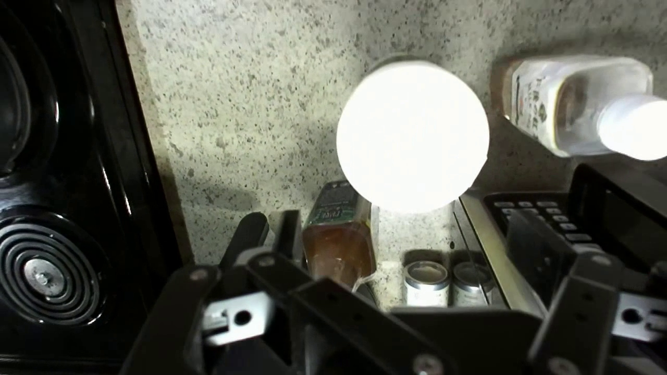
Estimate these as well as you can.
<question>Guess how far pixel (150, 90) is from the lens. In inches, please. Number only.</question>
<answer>17.3</answer>
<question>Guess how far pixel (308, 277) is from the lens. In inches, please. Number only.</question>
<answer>4.2</answer>
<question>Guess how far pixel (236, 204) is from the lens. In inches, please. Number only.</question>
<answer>18.8</answer>
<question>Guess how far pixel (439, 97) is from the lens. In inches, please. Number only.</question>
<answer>8.2</answer>
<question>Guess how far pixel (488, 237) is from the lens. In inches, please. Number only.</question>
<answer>12.3</answer>
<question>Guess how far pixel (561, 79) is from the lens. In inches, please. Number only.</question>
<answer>9.3</answer>
